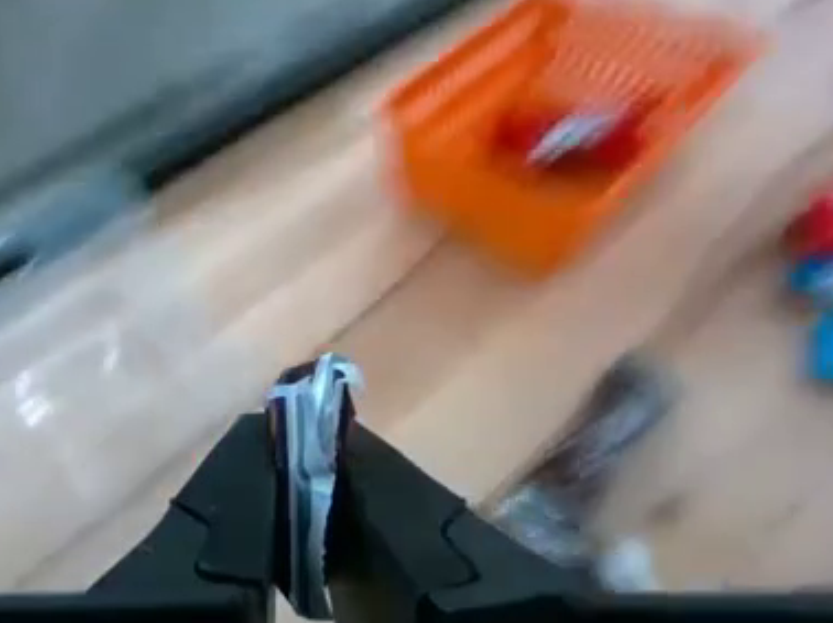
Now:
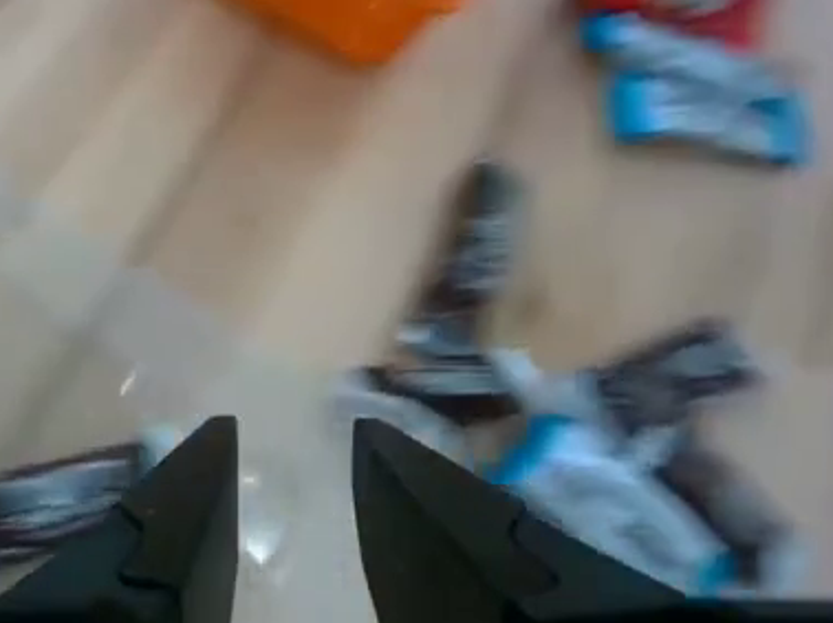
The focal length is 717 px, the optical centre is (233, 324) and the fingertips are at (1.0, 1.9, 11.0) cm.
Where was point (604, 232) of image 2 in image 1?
[779, 464]
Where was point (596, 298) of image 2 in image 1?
[755, 522]
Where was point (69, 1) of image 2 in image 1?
[295, 203]
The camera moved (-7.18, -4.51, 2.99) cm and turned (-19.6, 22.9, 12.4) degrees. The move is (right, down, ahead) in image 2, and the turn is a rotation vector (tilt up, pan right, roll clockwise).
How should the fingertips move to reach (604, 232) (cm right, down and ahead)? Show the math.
Match in image 1: (779, 464)
Lens distortion: small
Corrected for the turn = (779, 464) rotated by (19.6, -22.9, -12.4) degrees = (411, 139)
Parallax in x = 411 - 604 = -193 px
Pixels from centre = 411 - 233 = 178 px
Depth = (focal length * move right - pixels from centre * move ahead) / parallax = (717 * (-7.18) - 178 * 2.99) / (-193) = (-5148.06 - 532.22) / (-193) = -5680.28 / (-193) = 29.4 cm
Right of the camera: about 15.4 cm
Down from the camera: about -3.8 cm
Offset = (right, down, depth) - fingertips = (15.4, -3.8, 29.4) - (1.0, 1.9, 11.0) = (14.4, -5.7, 18.4) cm
If I closed now, would that point be between the fingertips? no
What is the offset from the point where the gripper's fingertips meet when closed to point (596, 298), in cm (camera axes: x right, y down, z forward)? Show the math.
Match in image 1: (755, 522)
Lens distortion: small
Corrected for the turn = (755, 522) rotated by (19.6, -22.9, -12.4) degrees = (397, 191)
Parallax in x = 397 - 596 = -199 px
Pixels from centre = 397 - 233 = 164 px
Depth = (focal length * move right - pixels from centre * move ahead) / parallax = (717 * (-7.18) - 164 * 2.99) / (-199) = (-5148.06 - 490.36) / (-199) = -5638.42 / (-199) = 28.3 cm
Right of the camera = (x - centre x) * depth / focal length = (596 - 233) * 28.3 / 717 = 14.3 cm
Down from the camera = (y - centre y) * depth / focal length = (298 - 324) * 28.3 / 717 = -1.0 cm
Offset = (right, down, depth) - fingertips = (14.3, -1.0, 28.3) - (1.0, 1.9, 11.0) = (13.3, -2.9, 17.3) cm
If I closed now, would that point be between the fingertips? no
